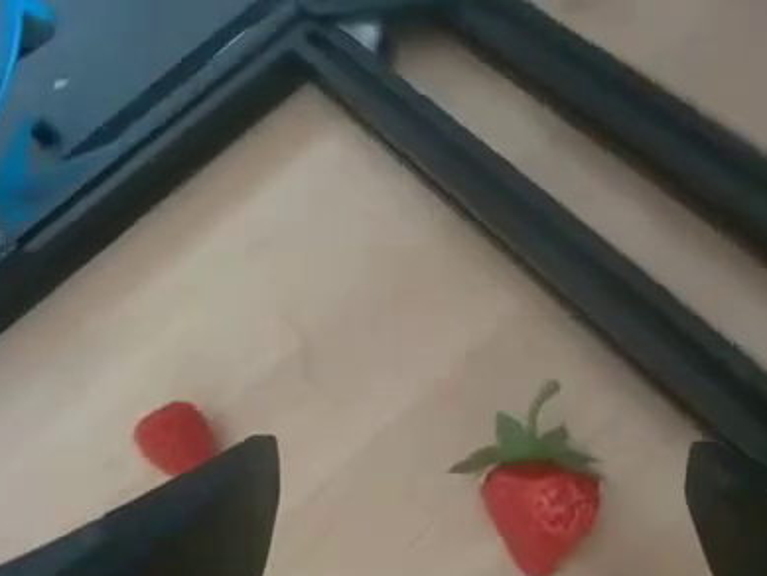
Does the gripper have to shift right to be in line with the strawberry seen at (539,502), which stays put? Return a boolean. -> true
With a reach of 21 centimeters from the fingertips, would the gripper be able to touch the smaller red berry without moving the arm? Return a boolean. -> true
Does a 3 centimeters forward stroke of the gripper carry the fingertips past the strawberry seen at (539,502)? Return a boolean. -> false
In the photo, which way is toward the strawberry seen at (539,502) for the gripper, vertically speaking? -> down
